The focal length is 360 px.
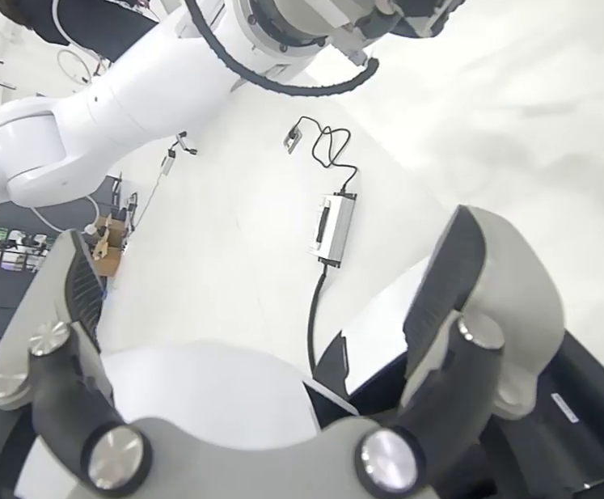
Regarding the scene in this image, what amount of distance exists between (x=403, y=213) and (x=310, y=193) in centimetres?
50.9

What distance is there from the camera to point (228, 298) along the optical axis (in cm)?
205.1

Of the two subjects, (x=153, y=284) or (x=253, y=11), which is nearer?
(x=253, y=11)

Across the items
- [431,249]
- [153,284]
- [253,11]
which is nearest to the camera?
[253,11]

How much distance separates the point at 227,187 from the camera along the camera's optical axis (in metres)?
2.314

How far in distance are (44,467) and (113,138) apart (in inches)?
10.90

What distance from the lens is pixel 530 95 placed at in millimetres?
311

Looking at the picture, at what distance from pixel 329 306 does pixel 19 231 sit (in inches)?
161.32

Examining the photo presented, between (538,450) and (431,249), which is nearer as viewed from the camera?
(538,450)

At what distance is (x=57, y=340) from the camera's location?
0.077 m

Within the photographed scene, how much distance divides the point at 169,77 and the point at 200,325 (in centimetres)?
213.9

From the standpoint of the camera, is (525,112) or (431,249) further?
(431,249)

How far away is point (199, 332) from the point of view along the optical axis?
2256 mm

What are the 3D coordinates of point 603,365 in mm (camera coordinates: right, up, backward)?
(185, -69, -264)

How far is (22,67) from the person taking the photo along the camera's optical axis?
4.846 meters

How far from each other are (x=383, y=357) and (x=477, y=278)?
71.5cm

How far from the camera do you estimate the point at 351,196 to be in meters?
1.374

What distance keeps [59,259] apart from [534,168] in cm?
33.2

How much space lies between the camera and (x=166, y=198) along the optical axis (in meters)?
3.391

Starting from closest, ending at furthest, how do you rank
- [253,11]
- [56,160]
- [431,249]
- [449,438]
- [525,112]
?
[449,438] → [253,11] → [525,112] → [56,160] → [431,249]

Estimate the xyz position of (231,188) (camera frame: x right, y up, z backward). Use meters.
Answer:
(-0.468, 0.409, -2.279)

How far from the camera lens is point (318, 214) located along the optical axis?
154.9 cm

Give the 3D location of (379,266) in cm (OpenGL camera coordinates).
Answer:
(24.7, -4.6, -125.9)
